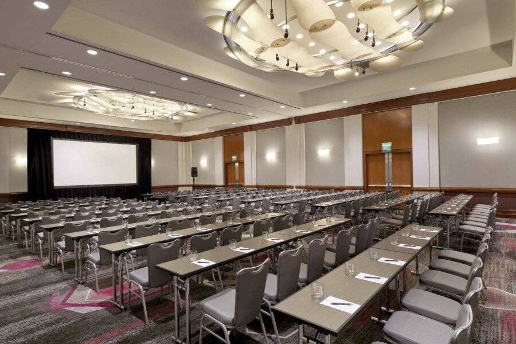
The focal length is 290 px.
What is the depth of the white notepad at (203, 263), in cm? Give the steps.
Opposite edges: (191, 262), (215, 262)
Real size: about 25.2 cm
Size in the image = 215 - 191 = 24 px
Distance = focal length * real size / size in the image = 290 * 25.2 / 24 = 304.5 cm
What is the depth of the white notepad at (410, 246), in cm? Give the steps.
Opposite edges: (397, 244), (420, 248)
Real size: about 28.4 cm
Size in the image = sqrt((420 - 397)^2 + (248 - 244)^2) = 23 px
Distance = focal length * real size / size in the image = 290 * 28.4 / 23 = 358.1 cm
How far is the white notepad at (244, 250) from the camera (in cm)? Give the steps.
Opposite edges: (233, 249), (254, 250)
Real size: about 26.2 cm
Size in the image = sqrt((254 - 233)^2 + (250 - 249)^2) = 21 px
Distance = focal length * real size / size in the image = 290 * 26.2 / 21 = 361.8 cm
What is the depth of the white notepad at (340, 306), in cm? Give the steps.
Opposite edges: (324, 299), (357, 310)
Real size: about 25.2 cm
Size in the image = sqrt((357 - 324)^2 + (310 - 299)^2) = 35 px
Distance = focal length * real size / size in the image = 290 * 25.2 / 35 = 208.8 cm
